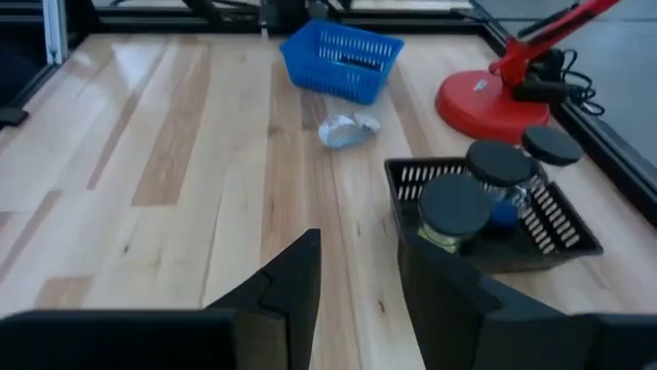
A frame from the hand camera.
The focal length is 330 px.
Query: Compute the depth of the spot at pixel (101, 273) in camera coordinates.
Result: That's 28.4 cm.
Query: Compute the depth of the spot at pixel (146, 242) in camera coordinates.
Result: That's 30.7 cm.
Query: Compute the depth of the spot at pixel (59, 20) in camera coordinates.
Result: That's 51.1 cm.
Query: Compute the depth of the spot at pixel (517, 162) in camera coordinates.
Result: That's 25.0 cm.
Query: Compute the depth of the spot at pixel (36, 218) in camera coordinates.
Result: That's 31.9 cm.
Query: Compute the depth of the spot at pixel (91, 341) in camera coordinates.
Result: That's 3.6 cm.
